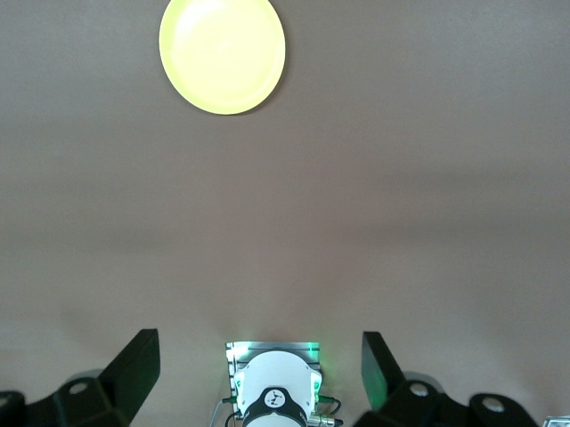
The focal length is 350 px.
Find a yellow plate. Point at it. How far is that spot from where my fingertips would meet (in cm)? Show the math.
Where the fingertips would meet: at (264, 340), depth ≈ 16.4 cm
Yellow plate: at (223, 46), depth ≈ 51.5 cm
Ahead = object depth - fingertip depth = 51.5 - 16.4 = 35.1 cm
Right of the fingertips ≈ -8.6 cm
Down from the fingertips ≈ -31.3 cm
Total distance = √(ahead² + right² + down²) = √(35.1² + (-8.6)² + (-31.3)²) = 47.8 cm
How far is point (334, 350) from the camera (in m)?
0.72
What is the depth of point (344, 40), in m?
0.51
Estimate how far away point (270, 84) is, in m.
0.53
